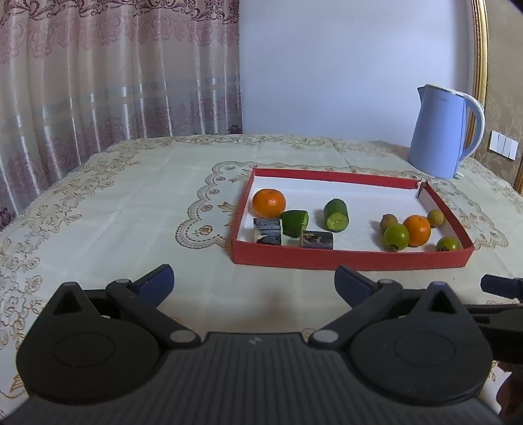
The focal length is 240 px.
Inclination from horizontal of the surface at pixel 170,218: 0°
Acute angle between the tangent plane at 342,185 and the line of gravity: 18°
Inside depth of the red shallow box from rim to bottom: 31 millimetres
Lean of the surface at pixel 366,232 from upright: 89°
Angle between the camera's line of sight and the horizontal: 33°
